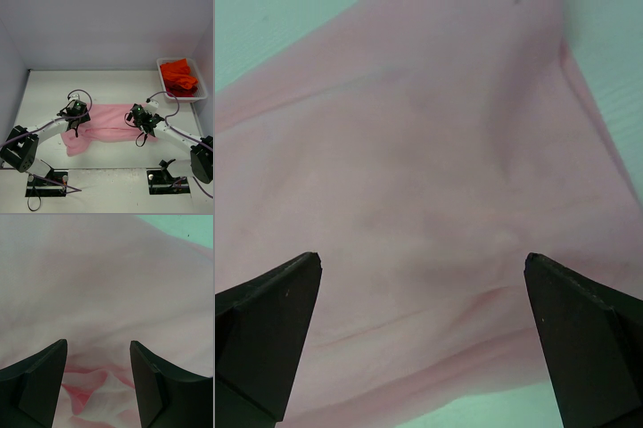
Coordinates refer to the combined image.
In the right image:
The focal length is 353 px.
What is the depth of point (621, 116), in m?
0.18
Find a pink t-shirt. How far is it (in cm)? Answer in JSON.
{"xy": [405, 178], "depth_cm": 21.2}
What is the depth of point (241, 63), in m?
0.23
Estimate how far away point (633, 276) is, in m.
0.19
